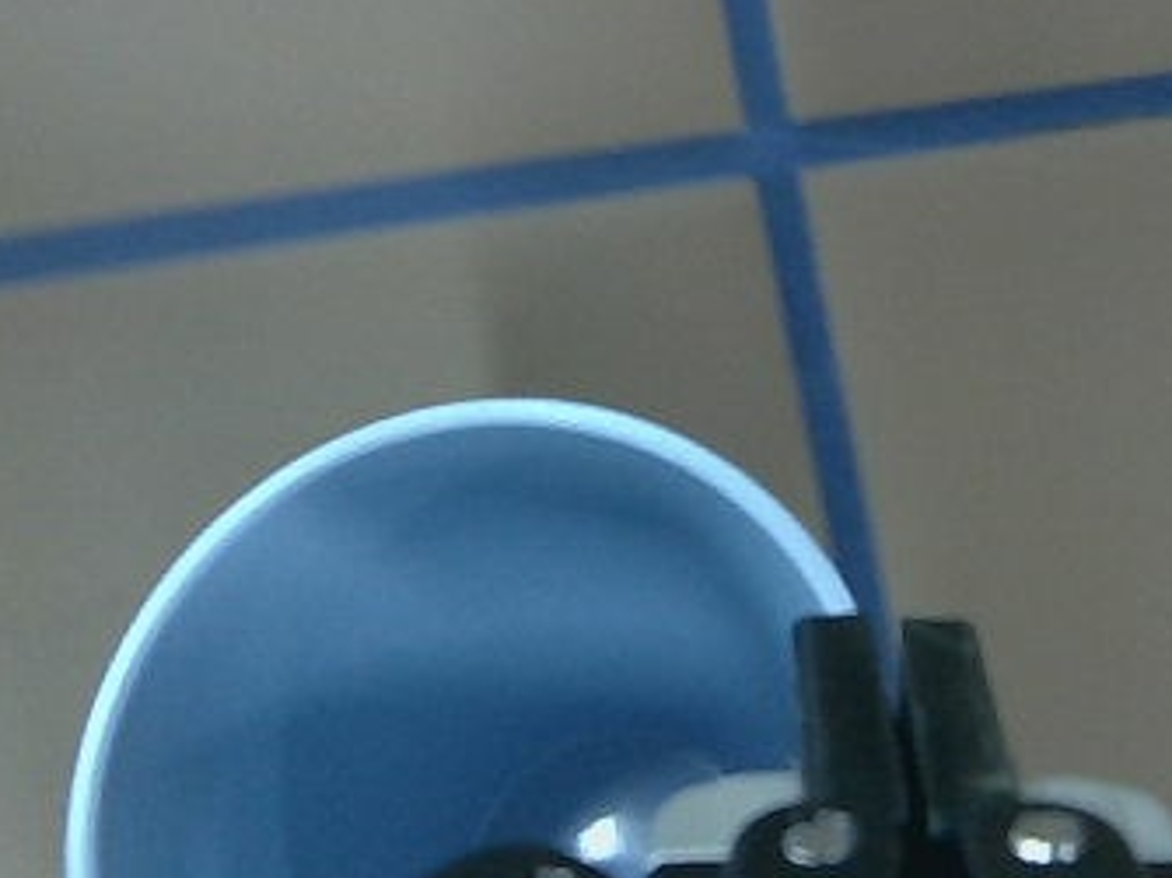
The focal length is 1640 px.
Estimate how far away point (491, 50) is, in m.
0.320
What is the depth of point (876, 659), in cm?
14.6
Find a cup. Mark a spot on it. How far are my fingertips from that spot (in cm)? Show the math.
Where the fingertips would meet: pixel (891, 713), depth ≈ 15.9 cm
Cup: pixel (491, 620), depth ≈ 22.5 cm
Forward = object depth - fingertip depth = 22.5 - 15.9 = 6.6 cm
Right of the fingertips ≈ -5.0 cm
Down from the fingertips ≈ 0.3 cm
Straight-line distance = √(forward² + right² + down²) = √(6.6² + (-5.0)² + 0.3²) = 8.3 cm
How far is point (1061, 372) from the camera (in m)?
0.347
